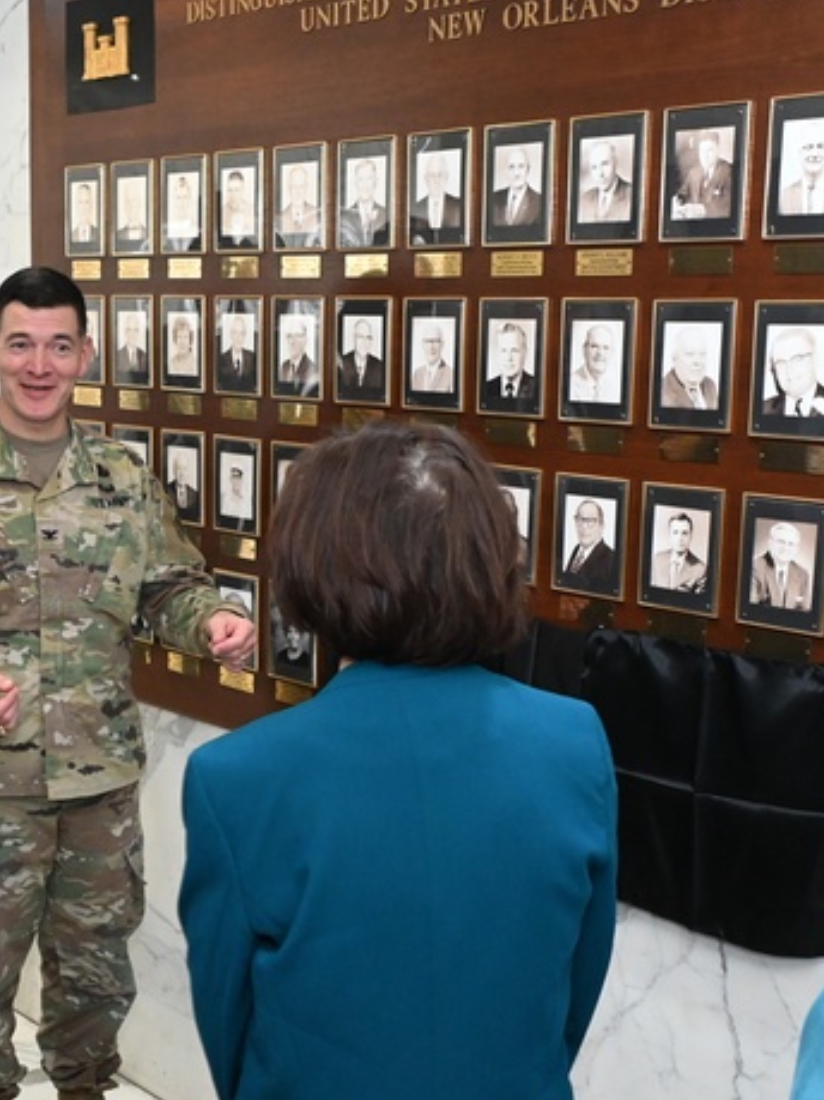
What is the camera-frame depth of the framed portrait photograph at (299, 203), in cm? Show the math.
Edge pixels: (300, 144), (299, 251)
Real span across the view ≈ 20.7 cm
Span in the image = √((300 - 299)² + (251 - 144)²) = 107 px
Focal length ≈ 1470 px
Distance from the camera = focal length · real span / span in the image = 1470 · 20.7 / 107 = 284.4 cm
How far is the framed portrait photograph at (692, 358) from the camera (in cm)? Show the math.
Edge pixels: (697, 300), (690, 431)
Real span across the view ≈ 19.9 cm
Span in the image = √((697 - 690)² + (431 - 300)²) = 131 px
Distance from the camera = focal length · real span / span in the image = 1470 · 19.9 / 131 = 223.3 cm
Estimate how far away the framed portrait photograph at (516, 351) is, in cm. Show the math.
Edge pixels: (514, 298), (510, 416)
Real span across the view ≈ 19.8 cm
Span in the image = √((514 - 510)² + (416 - 298)²) = 118 px
Distance from the camera = focal length · real span / span in the image = 1470 · 19.8 / 118 = 246.7 cm
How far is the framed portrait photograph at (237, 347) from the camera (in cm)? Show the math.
Edge pixels: (237, 297), (237, 396)
Real span across the view ≈ 20.2 cm
Span in the image = 396 - 297 = 99 px
Distance from the camera = focal length · real span / span in the image = 1470 · 20.2 / 99 = 299.9 cm
